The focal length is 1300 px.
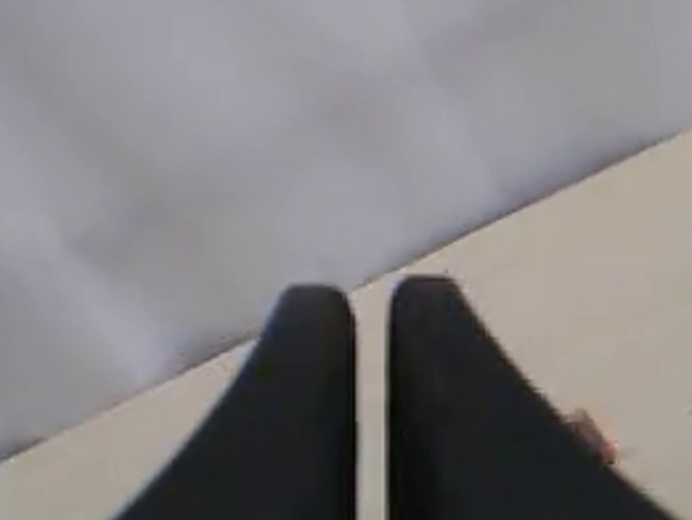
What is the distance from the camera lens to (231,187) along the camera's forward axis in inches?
29.64

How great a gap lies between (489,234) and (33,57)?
0.892ft

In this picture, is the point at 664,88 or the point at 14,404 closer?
the point at 664,88

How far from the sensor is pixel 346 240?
0.771 meters

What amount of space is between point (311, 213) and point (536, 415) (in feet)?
2.201

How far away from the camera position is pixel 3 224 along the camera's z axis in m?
0.770

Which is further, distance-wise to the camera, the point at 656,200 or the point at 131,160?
the point at 131,160

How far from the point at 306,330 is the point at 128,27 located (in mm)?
614

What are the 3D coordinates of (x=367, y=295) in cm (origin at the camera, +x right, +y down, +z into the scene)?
(1.2, 2.0, 76.3)

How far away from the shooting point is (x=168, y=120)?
728 mm

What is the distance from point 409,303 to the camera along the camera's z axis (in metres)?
0.113

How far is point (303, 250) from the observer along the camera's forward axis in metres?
0.777

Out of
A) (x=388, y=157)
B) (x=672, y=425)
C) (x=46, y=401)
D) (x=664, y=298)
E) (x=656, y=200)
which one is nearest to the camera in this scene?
(x=672, y=425)

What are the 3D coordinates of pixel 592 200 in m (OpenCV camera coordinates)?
(0.131, -0.032, 0.702)

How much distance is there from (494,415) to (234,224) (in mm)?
681

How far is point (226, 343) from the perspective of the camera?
81.7 centimetres

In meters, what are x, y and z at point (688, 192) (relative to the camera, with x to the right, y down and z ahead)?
(0.170, -0.034, 0.657)

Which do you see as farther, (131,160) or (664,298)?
(131,160)

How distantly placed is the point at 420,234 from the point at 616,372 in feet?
0.684

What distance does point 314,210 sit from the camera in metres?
0.760

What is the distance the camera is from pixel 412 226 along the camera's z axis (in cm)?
76.3

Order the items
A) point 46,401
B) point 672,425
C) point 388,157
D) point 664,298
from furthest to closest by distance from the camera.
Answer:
point 46,401 > point 388,157 > point 664,298 > point 672,425

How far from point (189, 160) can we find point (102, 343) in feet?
0.473
